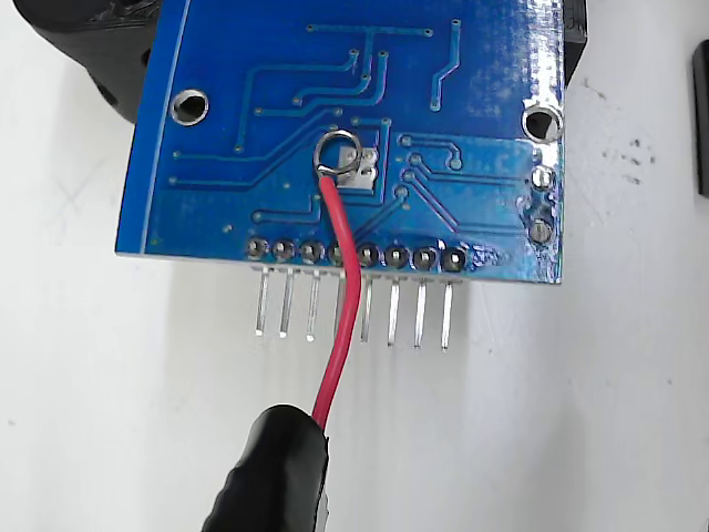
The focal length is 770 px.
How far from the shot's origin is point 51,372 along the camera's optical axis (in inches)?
8.82

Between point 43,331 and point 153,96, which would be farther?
point 43,331

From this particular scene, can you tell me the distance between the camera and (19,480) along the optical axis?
219mm

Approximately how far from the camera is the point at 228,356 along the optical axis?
220 mm

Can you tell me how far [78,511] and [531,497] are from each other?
141mm

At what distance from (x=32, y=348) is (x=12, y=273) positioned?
0.03 m

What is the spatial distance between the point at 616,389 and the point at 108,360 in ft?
0.50

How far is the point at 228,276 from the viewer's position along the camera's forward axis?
22.5 cm

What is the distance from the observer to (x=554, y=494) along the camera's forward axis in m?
0.20

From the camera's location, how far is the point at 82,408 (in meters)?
0.22

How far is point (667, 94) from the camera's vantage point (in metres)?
0.22

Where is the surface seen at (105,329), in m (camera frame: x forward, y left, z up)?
(0.225, 0.084, -0.019)

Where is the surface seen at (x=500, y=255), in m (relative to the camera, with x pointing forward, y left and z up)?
(0.140, -0.023, 0.003)

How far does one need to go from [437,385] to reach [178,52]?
0.381 feet

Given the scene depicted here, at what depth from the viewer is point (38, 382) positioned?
0.22m
